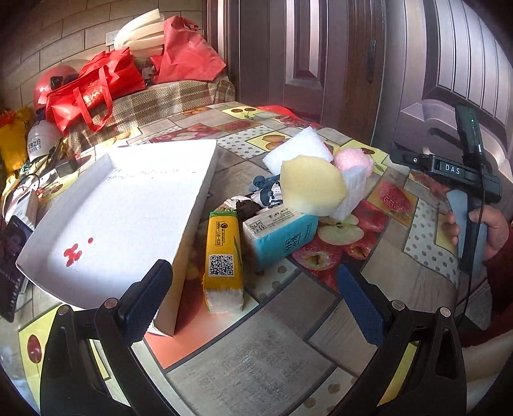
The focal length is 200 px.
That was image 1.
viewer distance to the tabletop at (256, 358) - 0.119 m
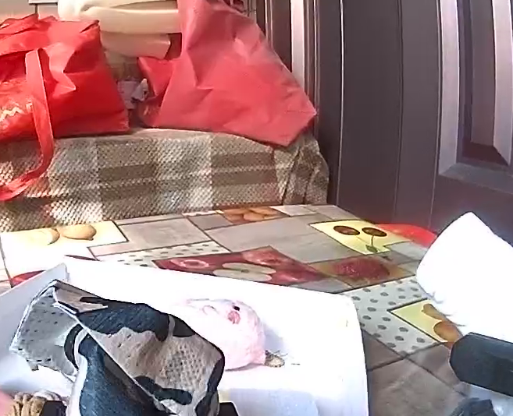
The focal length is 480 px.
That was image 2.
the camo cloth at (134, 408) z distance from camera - 0.085 m
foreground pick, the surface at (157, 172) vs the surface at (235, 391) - the surface at (235, 391)
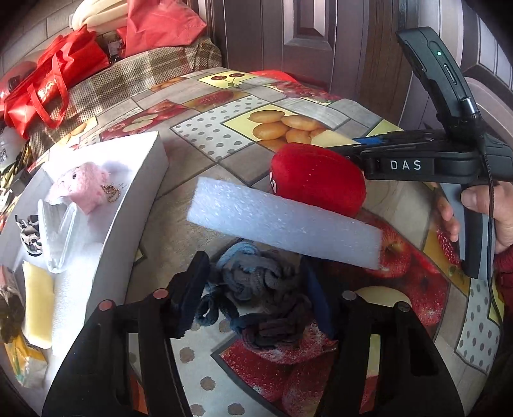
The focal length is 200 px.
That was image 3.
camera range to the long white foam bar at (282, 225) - 0.096 m
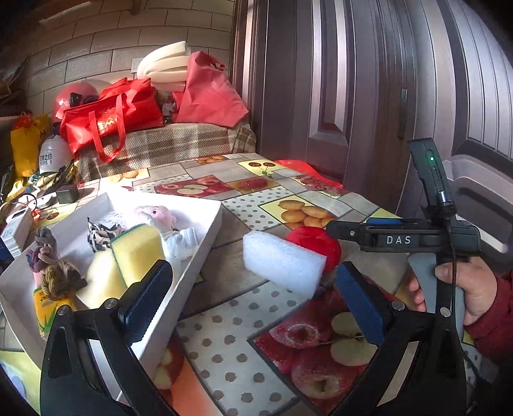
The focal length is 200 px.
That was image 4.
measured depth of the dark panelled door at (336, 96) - 0.639 m
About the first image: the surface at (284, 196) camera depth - 0.172 m
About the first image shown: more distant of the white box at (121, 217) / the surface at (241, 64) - the surface at (241, 64)
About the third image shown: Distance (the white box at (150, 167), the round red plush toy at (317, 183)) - 0.133 m
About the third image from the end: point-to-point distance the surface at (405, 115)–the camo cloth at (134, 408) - 1.044 m
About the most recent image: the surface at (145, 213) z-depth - 0.241 m
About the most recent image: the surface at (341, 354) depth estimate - 0.125 m
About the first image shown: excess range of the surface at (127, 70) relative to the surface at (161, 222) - 0.252 m
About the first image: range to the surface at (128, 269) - 0.170 m
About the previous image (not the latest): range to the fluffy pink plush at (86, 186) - 0.133 m
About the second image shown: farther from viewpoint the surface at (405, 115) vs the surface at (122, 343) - the surface at (405, 115)
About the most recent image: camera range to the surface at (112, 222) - 0.280 m
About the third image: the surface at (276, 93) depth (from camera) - 0.317 m
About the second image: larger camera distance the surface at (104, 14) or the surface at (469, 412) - the surface at (104, 14)
